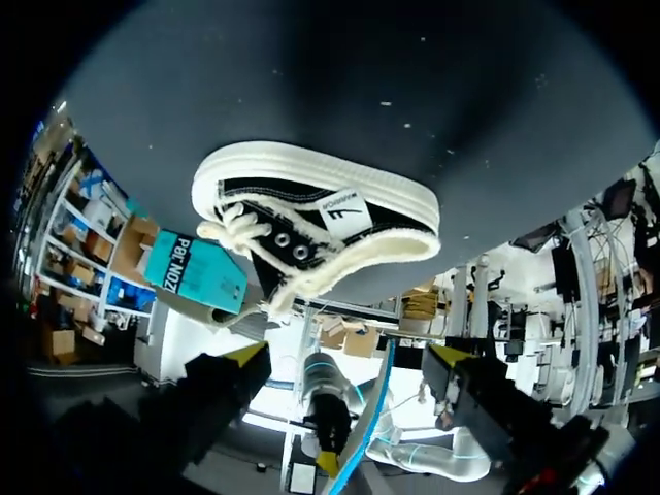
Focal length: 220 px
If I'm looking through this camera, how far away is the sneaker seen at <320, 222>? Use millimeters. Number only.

163

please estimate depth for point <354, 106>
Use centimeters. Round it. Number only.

12

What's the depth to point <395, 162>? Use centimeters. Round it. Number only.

16

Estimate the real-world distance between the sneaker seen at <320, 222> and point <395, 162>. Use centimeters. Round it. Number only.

8

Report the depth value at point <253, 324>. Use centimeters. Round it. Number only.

282

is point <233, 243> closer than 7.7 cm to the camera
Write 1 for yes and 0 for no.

0

